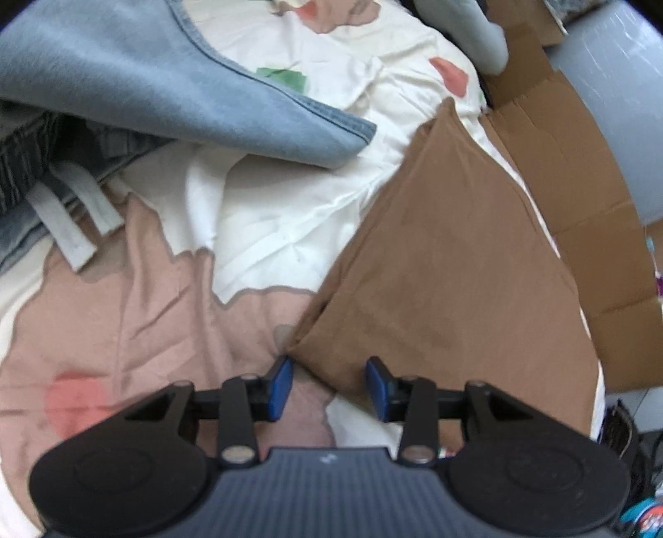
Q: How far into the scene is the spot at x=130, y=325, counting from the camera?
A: 12.4 centimeters
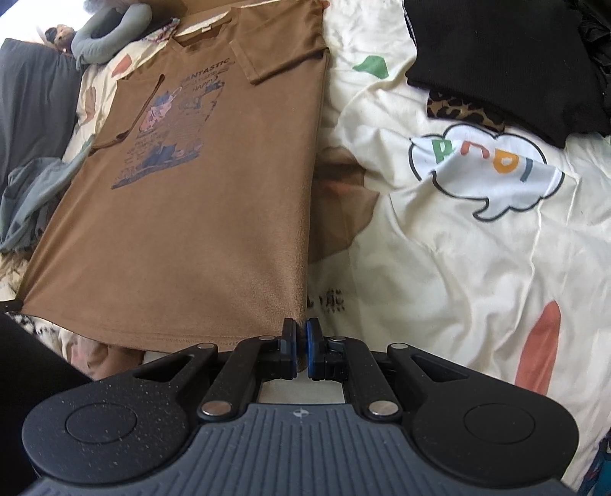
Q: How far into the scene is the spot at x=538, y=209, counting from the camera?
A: 22.6 centimeters
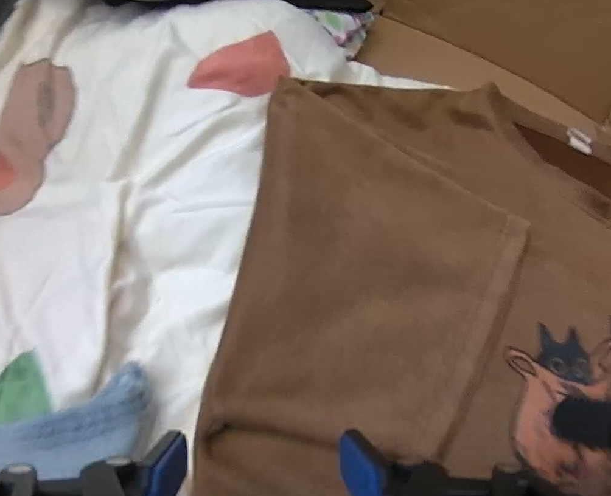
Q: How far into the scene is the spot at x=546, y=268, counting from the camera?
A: 29.5 centimeters
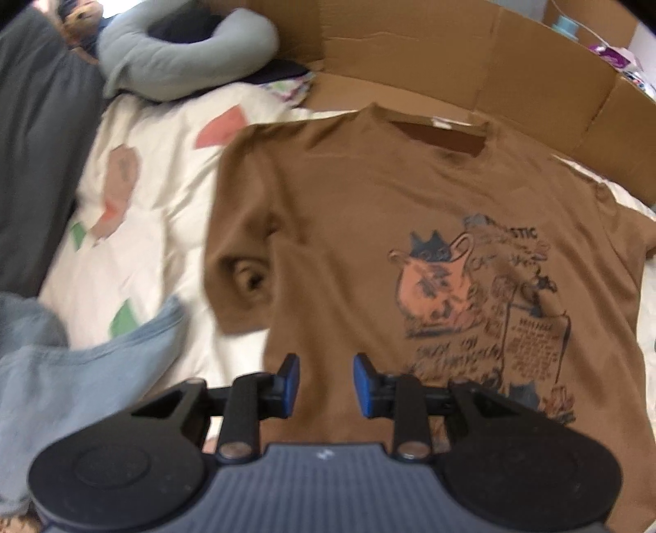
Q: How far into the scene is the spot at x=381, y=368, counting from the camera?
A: 28.1 centimeters
